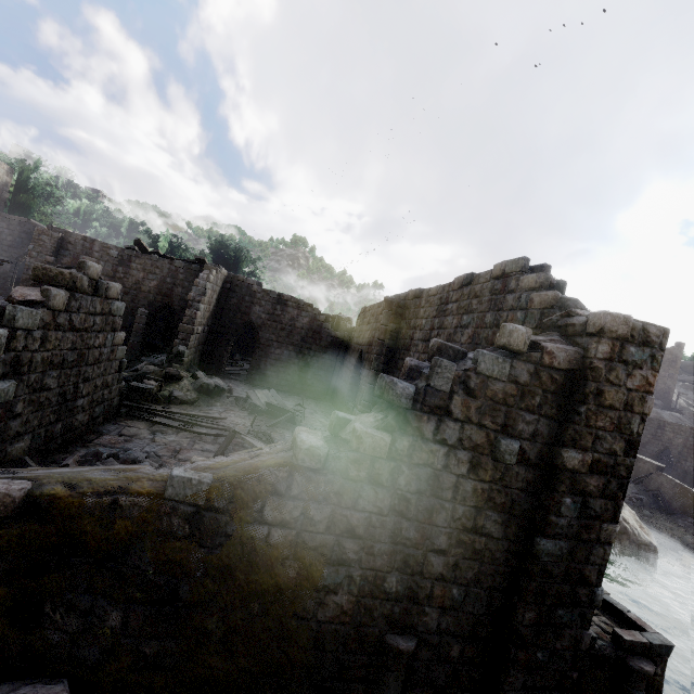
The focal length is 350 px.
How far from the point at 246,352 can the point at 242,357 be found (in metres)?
2.13

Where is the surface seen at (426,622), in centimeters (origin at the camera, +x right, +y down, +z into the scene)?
(124, 431, 541)

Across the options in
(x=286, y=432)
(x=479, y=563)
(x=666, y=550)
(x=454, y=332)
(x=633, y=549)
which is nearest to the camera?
(x=479, y=563)

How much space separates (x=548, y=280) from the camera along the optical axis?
23.9ft

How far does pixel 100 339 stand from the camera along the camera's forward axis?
8609mm

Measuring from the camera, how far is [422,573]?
5.36m

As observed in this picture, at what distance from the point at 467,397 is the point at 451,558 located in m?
2.55

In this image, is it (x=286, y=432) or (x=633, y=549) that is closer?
(x=286, y=432)

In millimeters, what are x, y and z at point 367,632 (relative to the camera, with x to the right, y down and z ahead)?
(301, 4291, 5211)

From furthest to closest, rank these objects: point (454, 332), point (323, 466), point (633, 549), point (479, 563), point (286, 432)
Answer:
point (633, 549) > point (286, 432) > point (454, 332) > point (479, 563) > point (323, 466)

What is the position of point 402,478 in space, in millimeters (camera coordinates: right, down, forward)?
(843, 1989, 5238)

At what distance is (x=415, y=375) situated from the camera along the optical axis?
5.61 meters

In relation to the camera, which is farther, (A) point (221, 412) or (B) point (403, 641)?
(A) point (221, 412)

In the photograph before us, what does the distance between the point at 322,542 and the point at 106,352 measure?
774 centimetres

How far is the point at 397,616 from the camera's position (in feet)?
17.4

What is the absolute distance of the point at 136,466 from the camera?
4934mm

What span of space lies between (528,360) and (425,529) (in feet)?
10.2

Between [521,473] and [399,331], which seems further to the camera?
[399,331]

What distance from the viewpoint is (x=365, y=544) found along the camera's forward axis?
5.16m

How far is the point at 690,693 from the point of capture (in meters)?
13.1

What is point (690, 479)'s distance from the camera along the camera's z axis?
35250mm

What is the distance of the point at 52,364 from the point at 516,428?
8.74 metres

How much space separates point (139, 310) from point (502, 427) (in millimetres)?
20157
